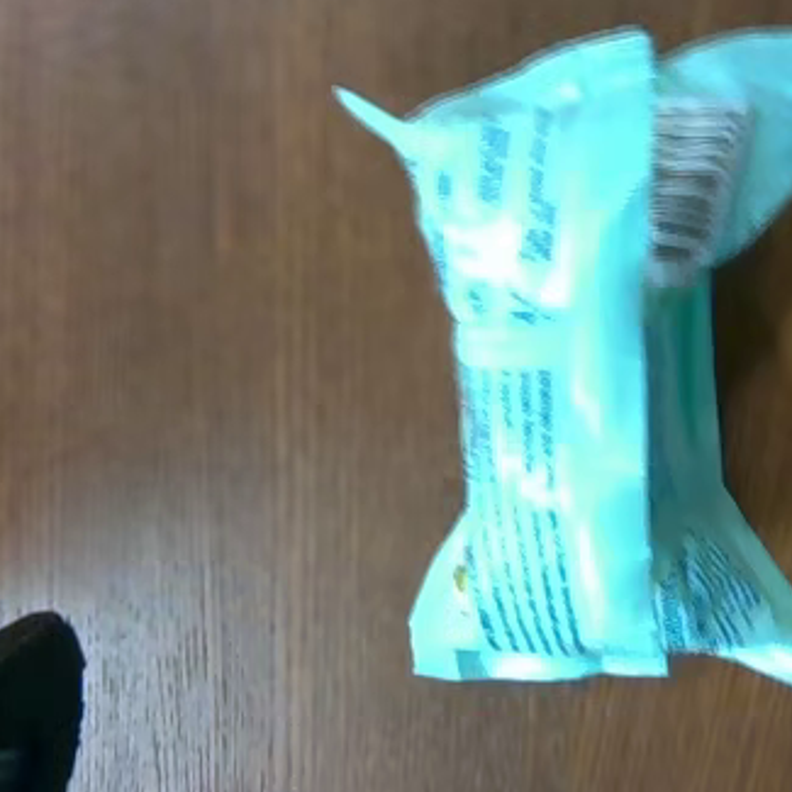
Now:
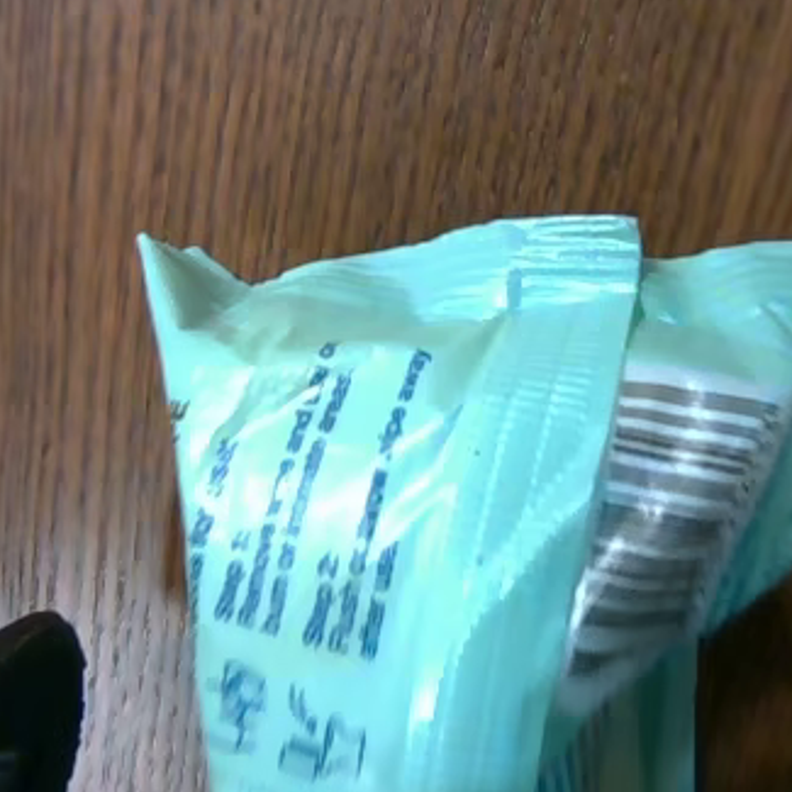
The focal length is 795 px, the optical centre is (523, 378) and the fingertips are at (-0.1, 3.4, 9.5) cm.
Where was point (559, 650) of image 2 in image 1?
[646, 243]
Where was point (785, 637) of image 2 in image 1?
[763, 324]
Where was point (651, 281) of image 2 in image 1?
[660, 70]
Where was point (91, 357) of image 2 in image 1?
[287, 196]
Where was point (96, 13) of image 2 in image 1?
out of view
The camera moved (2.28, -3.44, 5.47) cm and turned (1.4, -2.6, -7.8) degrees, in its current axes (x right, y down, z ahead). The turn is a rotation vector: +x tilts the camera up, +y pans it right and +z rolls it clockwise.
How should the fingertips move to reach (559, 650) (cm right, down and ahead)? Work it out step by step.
Same point in image 1: (646, 243)
Lens distortion: small
Corrected for the turn = (646, 243) rotated by (-1.4, 2.6, 7.8) degrees = (699, 282)
Shift in y = 282 − 650 = -368 px
Pixels from centre = 282 − 378 = -96 px
Depth = (focal length × move down − pixels from centre × move ahead) / shift = (795 × (-3.44) − (-96) × 5.47) / (-368) = (-2734.8 − (-525.12)) / (-368) = -2209.68 / (-368) = 6.0 cm
Right of the camera = (x − centre x) × depth / focal length = (559 − 523) × 6.0 / 795 = 0.3 cm
Down from the camera = (y − centre y) × depth / focal length = (650 − 378) × 6.0 / 795 = 2.1 cm
From the fingertips = (right, down, depth) − fingertips = (0.3, 2.1, 6.0) − (-0.1, 3.4, 9.5) = (0.4, -1.3, -3.5) cm
Between the fingers? no
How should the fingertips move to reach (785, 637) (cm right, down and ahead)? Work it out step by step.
Same point in image 1: (763, 324)
Lens distortion: small
Corrected for the turn = (763, 324) rotated by (-1.4, 2.6, 7.8) degrees = (806, 379)
Shift in y = 379 − 637 = -258 px
Pixels from centre = 379 − 378 = 1 px
Depth = (focal length × move down − pixels from centre × move ahead) / shift = (795 × (-3.44) − 1 × 5.47) / (-258) = (-2734.8 − 5.47) / (-258) = -2740.27 / (-258) = 10.6 cm
Right of the camera = (x − centre x) × depth / focal length = (785 − 523) × 10.6 / 795 = 3.5 cm
Down from the camera = (y − centre y) × depth / focal length = (637 − 378) × 10.6 / 795 = 3.5 cm
From the fingertips = (right, down, depth) − fingertips = (3.5, 3.5, 10.6) − (-0.1, 3.4, 9.5) = (3.6, 0.1, 1.1) cm
Between the fingers? maybe
